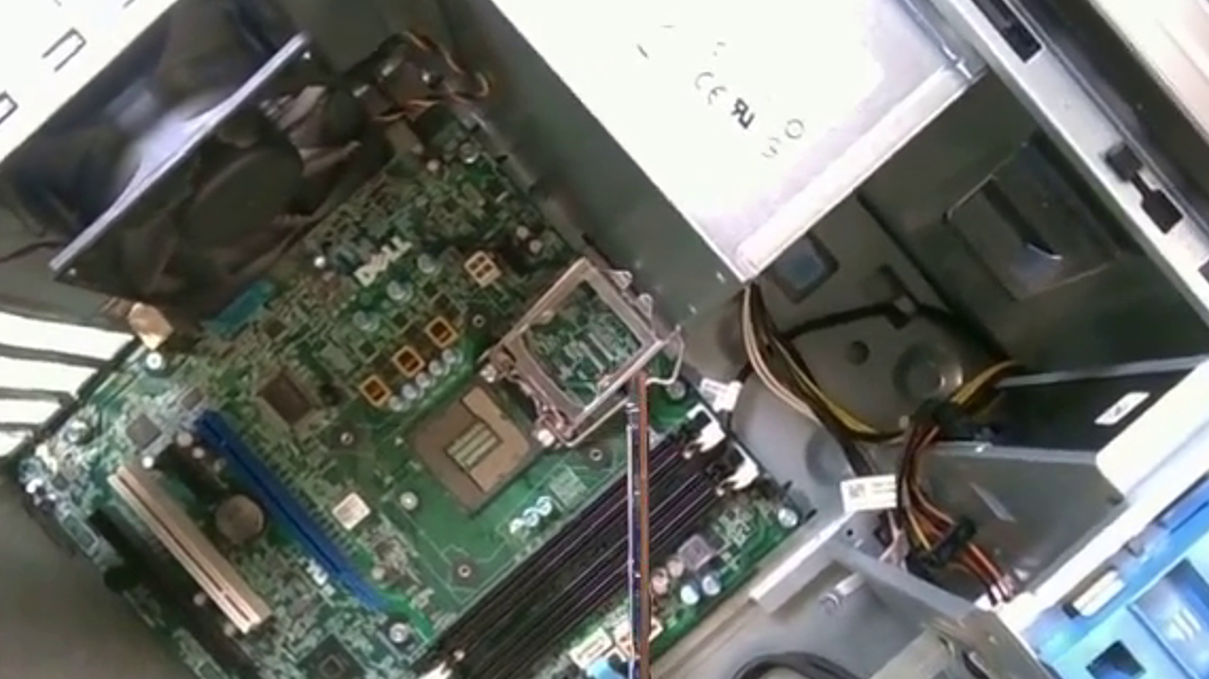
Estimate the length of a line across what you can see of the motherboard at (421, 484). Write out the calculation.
True size ≈ 24.7 cm
Opposite edges: (194, 671), (642, 304)
Size in the image = √((642 - 194)² + (671 - 304)²) = 579 px
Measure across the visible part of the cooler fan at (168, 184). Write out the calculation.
True size ≈ 8.5 cm
Opposite edges: (66, 277), (310, 57)
Size in the image = √((310 - 66)² + (277 - 57)²) = 329 px
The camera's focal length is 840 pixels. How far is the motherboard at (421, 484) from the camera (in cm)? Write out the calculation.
Distance = focal length · true size / size in the image = 840 · 24.7 / 579 = 35.8 cm
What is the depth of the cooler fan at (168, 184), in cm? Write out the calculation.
Distance = focal length · true size / size in the image = 840 · 8.5 / 329 = 21.7 cm
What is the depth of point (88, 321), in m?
0.315
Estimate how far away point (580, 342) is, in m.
0.352
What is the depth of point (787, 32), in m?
0.208
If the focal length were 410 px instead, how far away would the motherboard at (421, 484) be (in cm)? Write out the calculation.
Distance = focal length · true size / size in the image = 410 · 24.7 / 579 = 17.5 cm
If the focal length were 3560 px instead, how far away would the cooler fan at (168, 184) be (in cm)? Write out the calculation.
Distance = focal length · true size / size in the image = 3560 · 8.5 / 329 = 92.0 cm
